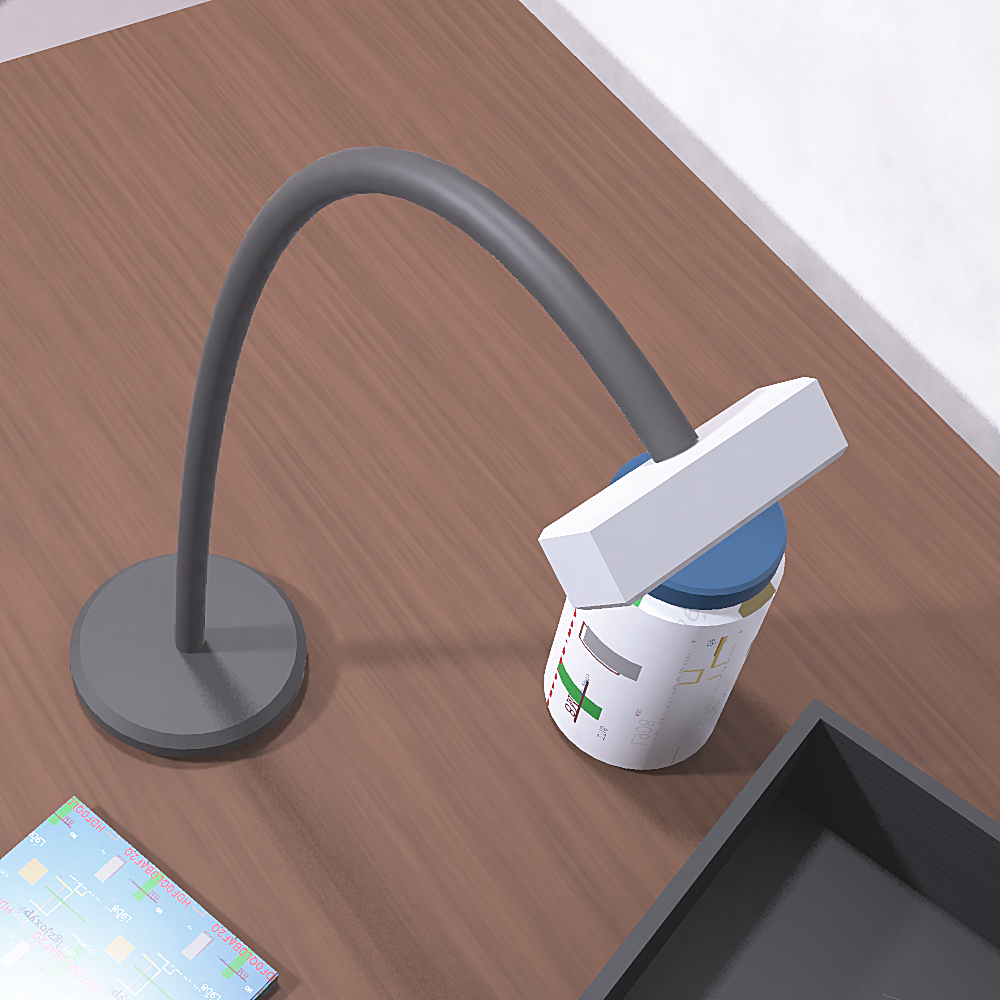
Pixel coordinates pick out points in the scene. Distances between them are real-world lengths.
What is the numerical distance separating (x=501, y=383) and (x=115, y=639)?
0.914 feet

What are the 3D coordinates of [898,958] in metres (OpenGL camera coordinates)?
(0.185, -0.212, -0.827)

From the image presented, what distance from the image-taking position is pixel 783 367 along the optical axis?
3.459 feet

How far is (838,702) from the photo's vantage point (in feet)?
2.997

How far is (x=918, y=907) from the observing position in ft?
2.770

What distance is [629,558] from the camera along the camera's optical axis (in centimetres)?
46.2

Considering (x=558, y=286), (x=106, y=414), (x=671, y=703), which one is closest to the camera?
(x=558, y=286)

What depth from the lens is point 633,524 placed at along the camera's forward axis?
46.4cm

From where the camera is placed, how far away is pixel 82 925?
2.543 ft

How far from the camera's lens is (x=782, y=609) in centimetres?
94.5

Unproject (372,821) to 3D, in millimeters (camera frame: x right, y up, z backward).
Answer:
(-60, -151, -835)

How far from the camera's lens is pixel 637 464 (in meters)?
0.792

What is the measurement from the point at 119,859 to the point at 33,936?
0.164ft

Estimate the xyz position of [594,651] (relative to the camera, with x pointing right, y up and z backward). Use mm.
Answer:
(43, -69, -812)

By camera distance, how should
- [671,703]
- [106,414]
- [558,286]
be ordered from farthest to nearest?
[106,414] > [671,703] > [558,286]

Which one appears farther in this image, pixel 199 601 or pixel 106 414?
pixel 106 414

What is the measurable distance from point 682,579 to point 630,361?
0.285m

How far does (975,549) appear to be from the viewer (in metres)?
0.989

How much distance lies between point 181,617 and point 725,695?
25.8cm

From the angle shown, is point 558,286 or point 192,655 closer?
point 558,286

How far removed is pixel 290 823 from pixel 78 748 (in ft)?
0.349

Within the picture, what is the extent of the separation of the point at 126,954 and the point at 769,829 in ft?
1.005

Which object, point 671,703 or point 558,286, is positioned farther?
point 671,703
